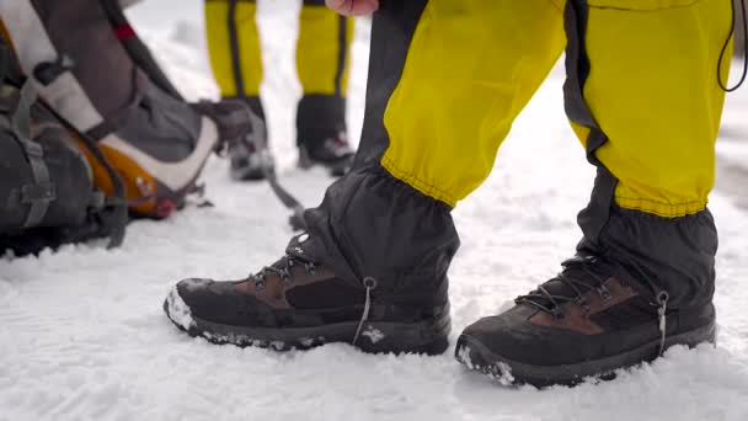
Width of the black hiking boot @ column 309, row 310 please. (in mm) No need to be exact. 120 mm
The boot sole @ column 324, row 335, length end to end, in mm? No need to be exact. 295 mm
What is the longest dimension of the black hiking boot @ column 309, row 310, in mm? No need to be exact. 300 mm
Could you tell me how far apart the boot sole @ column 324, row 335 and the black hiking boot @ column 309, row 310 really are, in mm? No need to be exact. 31 mm
